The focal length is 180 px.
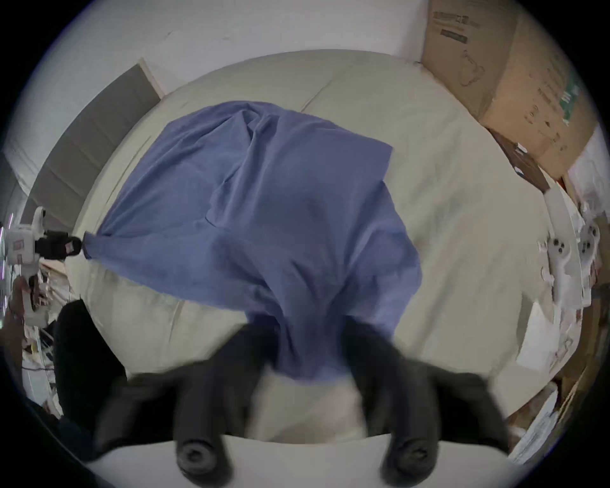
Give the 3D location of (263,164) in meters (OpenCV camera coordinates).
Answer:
(-0.050, -0.097, 0.203)

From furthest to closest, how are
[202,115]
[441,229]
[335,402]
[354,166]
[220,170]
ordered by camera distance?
1. [202,115]
2. [220,170]
3. [354,166]
4. [441,229]
5. [335,402]

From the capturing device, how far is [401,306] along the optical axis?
0.461 feet

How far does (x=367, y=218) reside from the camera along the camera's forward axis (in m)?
0.173

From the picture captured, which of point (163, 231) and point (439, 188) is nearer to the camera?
point (439, 188)

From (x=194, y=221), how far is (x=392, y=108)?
0.368 meters

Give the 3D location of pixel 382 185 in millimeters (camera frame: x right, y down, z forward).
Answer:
(87, -66, 183)

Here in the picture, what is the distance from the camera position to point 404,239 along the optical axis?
0.158 meters

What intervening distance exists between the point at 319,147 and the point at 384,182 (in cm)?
8.9

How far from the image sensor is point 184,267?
180mm

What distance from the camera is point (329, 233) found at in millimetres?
174

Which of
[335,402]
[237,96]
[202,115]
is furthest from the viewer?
[237,96]

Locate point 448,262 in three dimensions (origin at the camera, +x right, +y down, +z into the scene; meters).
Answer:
(0.145, 0.018, 0.145)

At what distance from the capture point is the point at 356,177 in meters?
0.187

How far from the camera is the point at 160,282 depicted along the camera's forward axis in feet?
0.581

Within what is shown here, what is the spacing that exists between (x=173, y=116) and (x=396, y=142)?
635 mm

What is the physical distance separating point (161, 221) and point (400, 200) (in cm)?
31.6

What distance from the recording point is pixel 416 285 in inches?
5.62

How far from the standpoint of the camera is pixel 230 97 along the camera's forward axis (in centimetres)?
32.8

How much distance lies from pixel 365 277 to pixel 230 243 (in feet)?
0.459

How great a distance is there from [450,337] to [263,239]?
212 millimetres

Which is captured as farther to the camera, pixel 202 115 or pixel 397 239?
pixel 202 115

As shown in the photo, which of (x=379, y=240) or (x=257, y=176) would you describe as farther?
(x=257, y=176)
